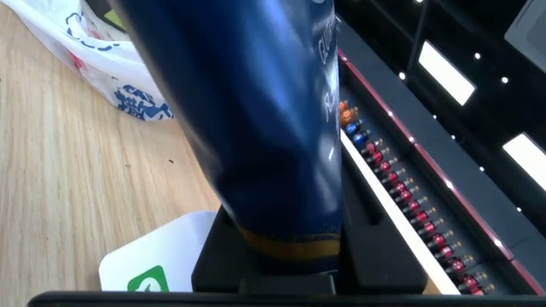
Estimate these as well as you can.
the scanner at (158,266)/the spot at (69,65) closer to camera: scanner at (158,266)
